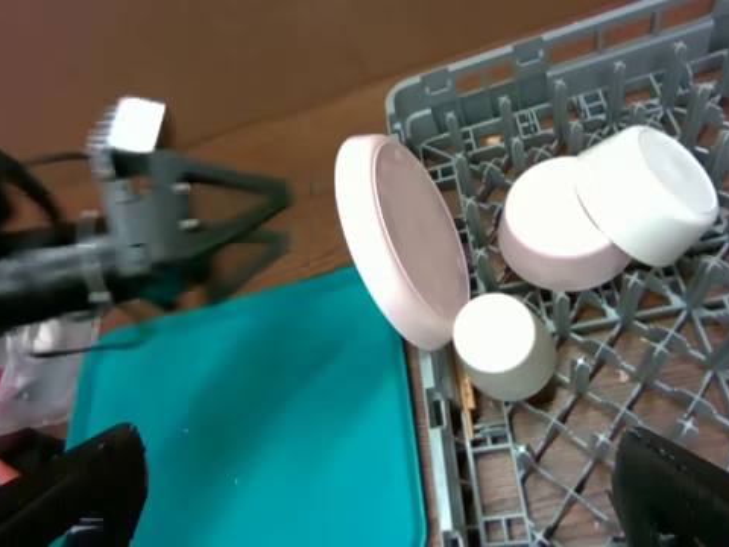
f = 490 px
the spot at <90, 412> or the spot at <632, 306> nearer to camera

the spot at <632, 306>

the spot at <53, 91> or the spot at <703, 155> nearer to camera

the spot at <703, 155>

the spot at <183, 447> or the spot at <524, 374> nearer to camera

the spot at <524, 374>

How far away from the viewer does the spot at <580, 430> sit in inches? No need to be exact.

approximately 16 in

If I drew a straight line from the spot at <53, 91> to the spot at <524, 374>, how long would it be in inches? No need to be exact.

approximately 28 in

